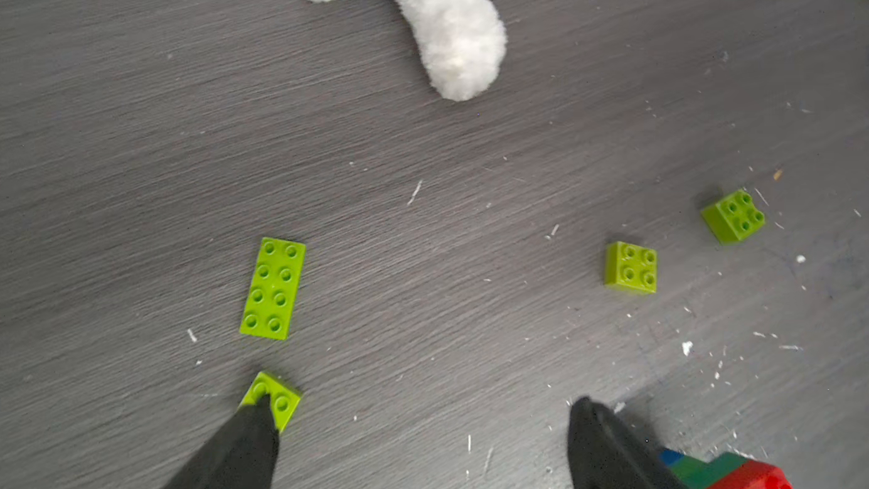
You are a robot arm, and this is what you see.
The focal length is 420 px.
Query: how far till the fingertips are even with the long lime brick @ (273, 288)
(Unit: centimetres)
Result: 17
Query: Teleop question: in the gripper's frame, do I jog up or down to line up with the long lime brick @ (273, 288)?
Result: down
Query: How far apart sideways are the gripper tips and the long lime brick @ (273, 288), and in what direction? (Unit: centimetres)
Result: left: 10
